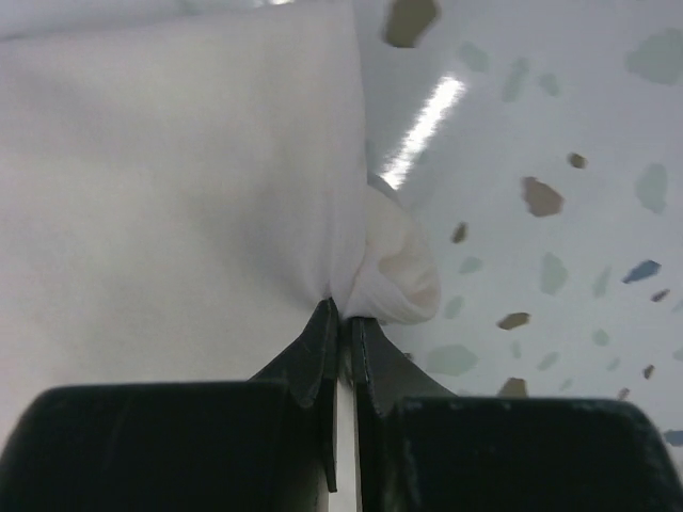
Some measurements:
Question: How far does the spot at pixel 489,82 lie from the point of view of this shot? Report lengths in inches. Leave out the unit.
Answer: 5.5

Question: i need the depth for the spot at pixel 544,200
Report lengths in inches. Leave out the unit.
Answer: 6.4

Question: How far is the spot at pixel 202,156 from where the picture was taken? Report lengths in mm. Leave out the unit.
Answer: 141

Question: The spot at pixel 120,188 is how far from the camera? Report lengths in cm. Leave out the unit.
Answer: 14.3

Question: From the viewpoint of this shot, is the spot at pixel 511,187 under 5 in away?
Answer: No

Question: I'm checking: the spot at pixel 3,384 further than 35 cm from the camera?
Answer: No

